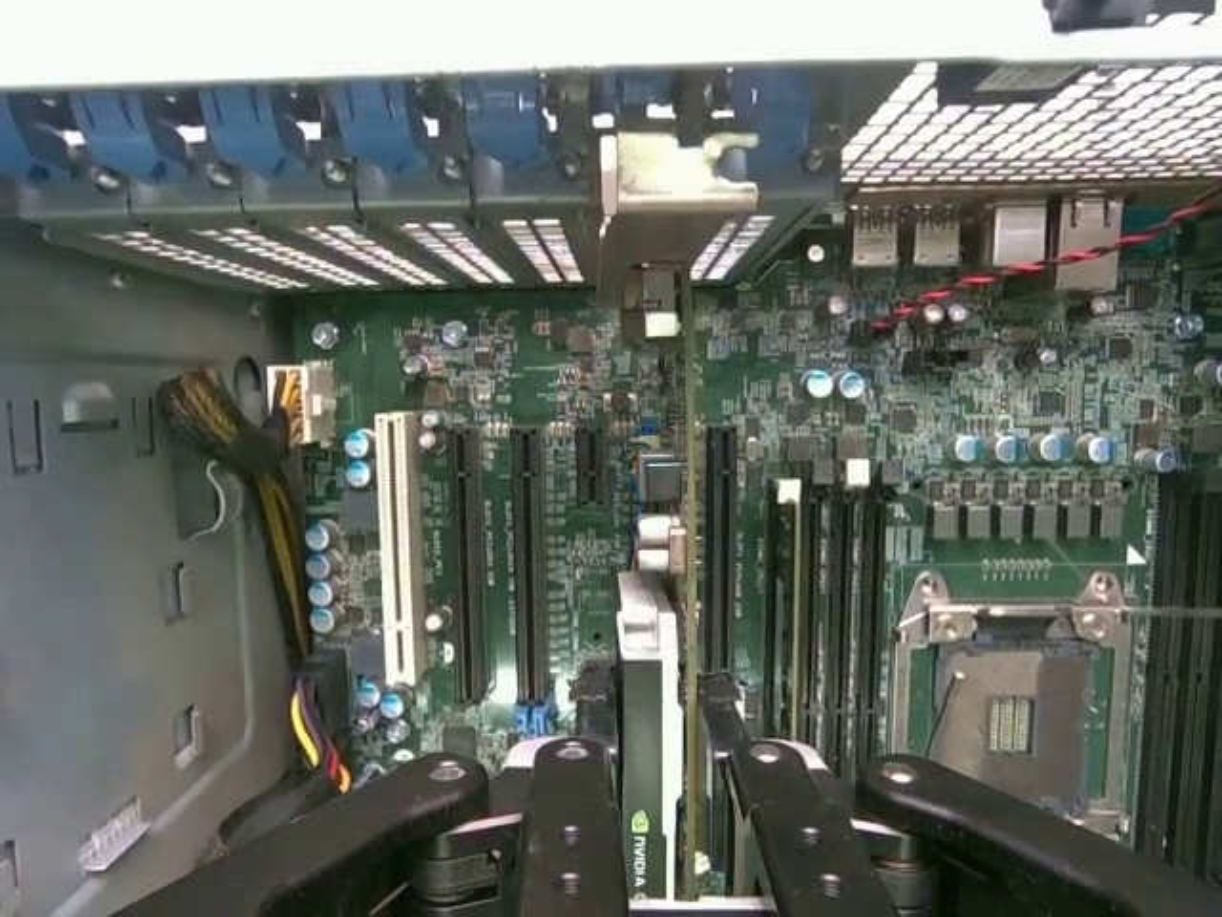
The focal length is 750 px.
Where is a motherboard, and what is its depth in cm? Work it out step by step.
Position in the image: (923, 491)
Endpoints: (307, 505), (1158, 541)
Size in the image = sqrt((1158 - 307)^2 + (541 - 505)^2) = 852 px
Actual size ≈ 27.8 cm
Distance from the camera = focal length * actual size / size in the image = 750 * 27.8 / 852 = 24.5 cm
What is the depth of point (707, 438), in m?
0.236
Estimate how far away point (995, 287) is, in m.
0.233
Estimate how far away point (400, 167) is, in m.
0.125
